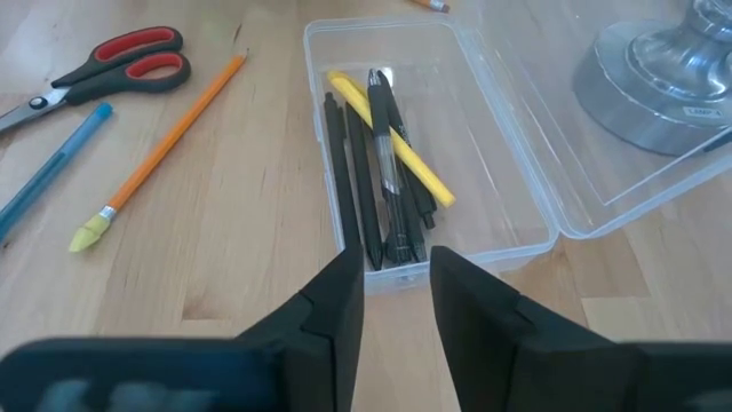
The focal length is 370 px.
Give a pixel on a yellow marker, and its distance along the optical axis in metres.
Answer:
(395, 142), 0.257 metres

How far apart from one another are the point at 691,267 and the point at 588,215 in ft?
0.23

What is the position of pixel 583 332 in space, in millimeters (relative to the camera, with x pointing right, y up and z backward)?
(36, -21, -61)

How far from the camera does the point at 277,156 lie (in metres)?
0.27

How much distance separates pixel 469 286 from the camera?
3.05 inches

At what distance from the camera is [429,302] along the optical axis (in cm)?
22.0

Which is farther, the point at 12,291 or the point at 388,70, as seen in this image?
the point at 388,70

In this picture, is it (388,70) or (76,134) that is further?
(388,70)

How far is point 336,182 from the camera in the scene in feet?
0.83

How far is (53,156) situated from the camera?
0.809 feet

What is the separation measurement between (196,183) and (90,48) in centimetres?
17.6

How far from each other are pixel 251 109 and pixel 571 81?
280 millimetres

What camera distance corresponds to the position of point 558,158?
284 millimetres

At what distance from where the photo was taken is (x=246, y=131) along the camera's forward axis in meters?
0.28

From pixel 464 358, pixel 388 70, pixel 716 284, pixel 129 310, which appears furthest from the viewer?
pixel 388 70

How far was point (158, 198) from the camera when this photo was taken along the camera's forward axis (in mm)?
243

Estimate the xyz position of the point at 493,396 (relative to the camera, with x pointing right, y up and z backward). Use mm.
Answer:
(23, -34, -67)
